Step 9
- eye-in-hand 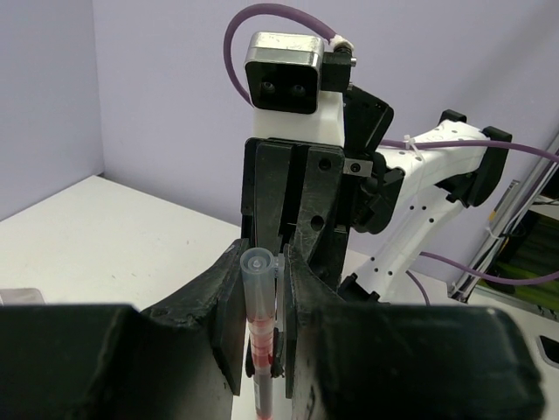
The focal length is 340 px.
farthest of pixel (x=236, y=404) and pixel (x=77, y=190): pixel (x=77, y=190)
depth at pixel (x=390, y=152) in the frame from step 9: 38.5 centimetres
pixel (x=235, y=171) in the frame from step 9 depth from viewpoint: 86.5 centimetres
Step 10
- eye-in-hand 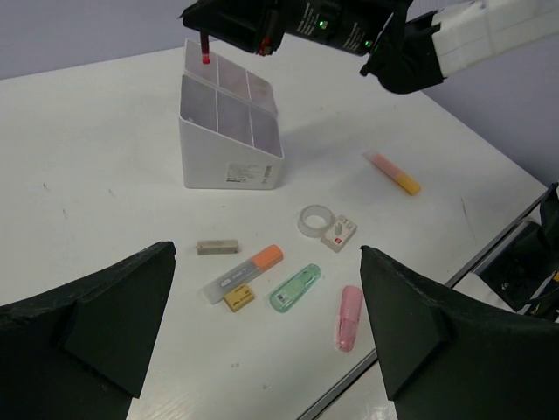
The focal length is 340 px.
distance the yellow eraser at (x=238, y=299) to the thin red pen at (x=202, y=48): 30.1 centimetres
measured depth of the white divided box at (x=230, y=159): 48.0 centimetres
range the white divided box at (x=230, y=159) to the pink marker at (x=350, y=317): 26.5 centimetres
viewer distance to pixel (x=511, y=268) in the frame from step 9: 257.9 centimetres
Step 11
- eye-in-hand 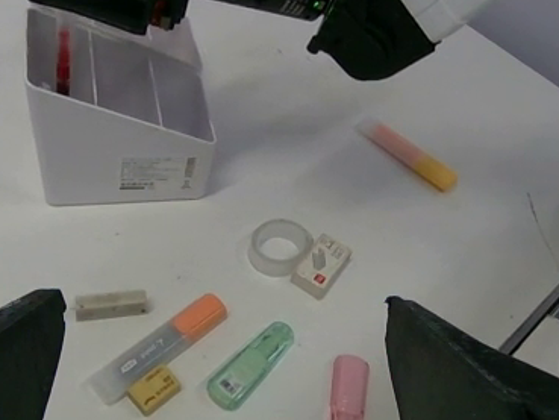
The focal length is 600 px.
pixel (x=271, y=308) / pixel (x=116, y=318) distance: 12.7 centimetres
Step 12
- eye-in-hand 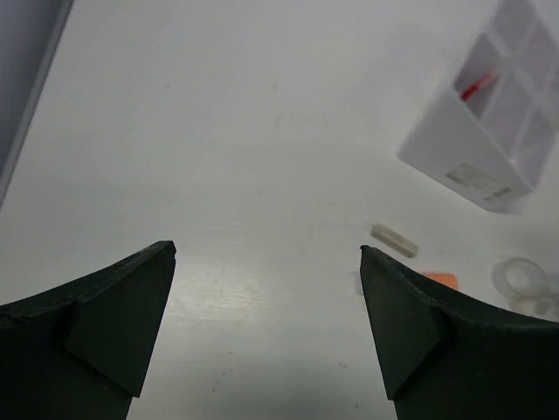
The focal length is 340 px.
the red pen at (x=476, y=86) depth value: 38.3 centimetres
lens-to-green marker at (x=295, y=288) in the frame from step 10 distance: 44.7 centimetres
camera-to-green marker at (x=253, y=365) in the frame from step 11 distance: 44.1 centimetres
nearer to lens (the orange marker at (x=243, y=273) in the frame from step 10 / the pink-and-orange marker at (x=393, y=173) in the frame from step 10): the orange marker
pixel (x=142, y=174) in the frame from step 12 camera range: 40.7 centimetres
